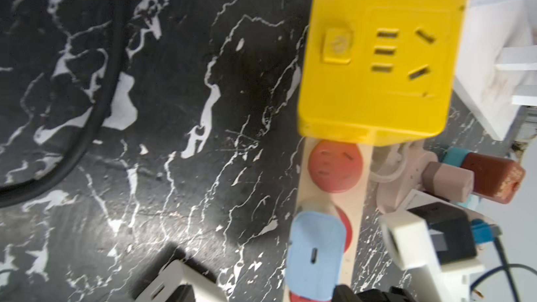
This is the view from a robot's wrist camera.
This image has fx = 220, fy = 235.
Q1. If the yellow cube adapter were put where the beige power strip is and the beige power strip where the yellow cube adapter is, would the beige power strip be moving toward the camera?
[1] yes
[2] no
A1. [1]

Q2. In top-left-origin pixel coordinates, is the y of the beige power strip minus the y of the yellow cube adapter positive or negative?
[1] positive
[2] negative
A2. [1]

Q3. Suppose the lens is sharp at the distance of the beige power strip. Is the yellow cube adapter blurry from being behind the focus or in front of the focus?
[1] in front of the focus
[2] behind the focus
A3. [1]

